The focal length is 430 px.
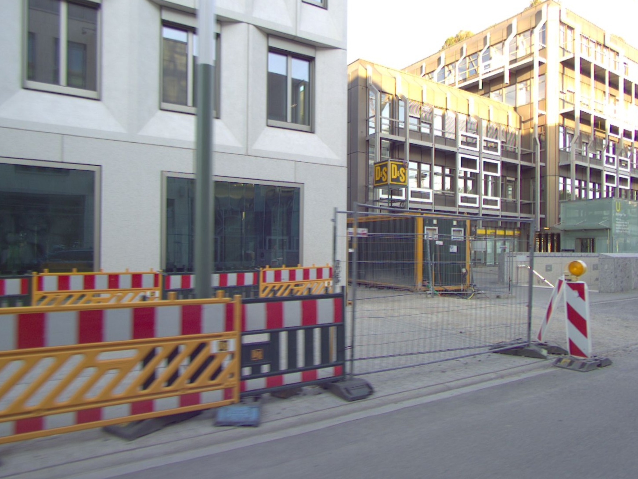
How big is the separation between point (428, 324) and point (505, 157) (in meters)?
29.4

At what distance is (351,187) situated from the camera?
89.1 ft

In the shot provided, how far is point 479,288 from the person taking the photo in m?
16.8

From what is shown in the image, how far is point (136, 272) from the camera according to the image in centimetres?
793

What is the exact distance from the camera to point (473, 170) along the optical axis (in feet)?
111

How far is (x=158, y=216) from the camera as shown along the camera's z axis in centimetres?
907

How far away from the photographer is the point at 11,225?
7.66 metres

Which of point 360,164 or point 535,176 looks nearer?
point 360,164

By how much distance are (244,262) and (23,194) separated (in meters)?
4.34

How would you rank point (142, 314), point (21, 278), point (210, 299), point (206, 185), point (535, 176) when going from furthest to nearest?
1. point (535, 176)
2. point (142, 314)
3. point (21, 278)
4. point (206, 185)
5. point (210, 299)

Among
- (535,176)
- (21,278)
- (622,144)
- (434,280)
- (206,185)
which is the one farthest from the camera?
(622,144)

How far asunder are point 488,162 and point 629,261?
1892 centimetres

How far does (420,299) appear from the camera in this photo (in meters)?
12.5

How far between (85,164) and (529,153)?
1429 inches

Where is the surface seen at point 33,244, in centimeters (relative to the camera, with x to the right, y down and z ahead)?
(-536, 9, 786)

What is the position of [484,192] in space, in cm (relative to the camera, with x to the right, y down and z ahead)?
(1344, -364, 3583)

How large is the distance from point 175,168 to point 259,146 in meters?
2.08

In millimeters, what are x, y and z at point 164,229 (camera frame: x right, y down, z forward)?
(-3165, -192, 8674)

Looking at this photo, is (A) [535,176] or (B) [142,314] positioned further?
(A) [535,176]

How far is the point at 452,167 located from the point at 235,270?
82.0 ft

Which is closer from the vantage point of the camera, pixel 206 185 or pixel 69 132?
pixel 206 185

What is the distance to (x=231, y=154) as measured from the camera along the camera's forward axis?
989 cm

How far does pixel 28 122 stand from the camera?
7832 mm
